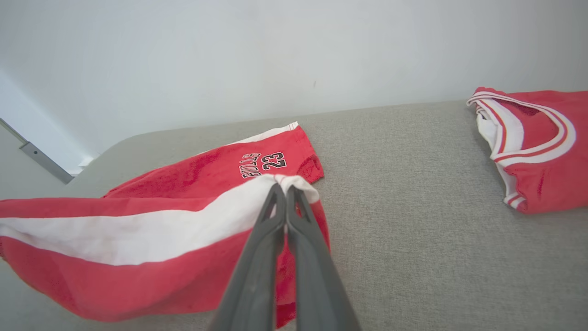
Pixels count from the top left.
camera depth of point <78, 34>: 59.3 cm
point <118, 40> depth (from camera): 57.5 cm
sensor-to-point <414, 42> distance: 41.6 cm
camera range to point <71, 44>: 62.2 cm
